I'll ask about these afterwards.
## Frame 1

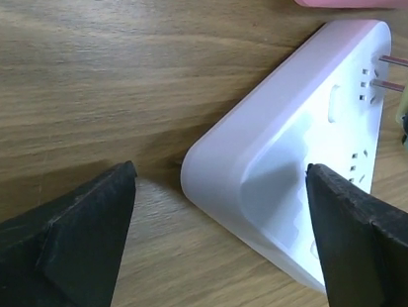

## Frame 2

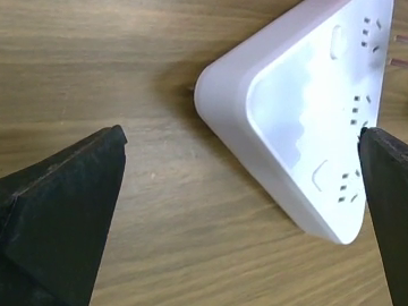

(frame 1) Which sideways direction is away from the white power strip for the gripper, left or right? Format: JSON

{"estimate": "left"}

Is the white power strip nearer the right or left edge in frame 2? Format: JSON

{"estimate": "right"}

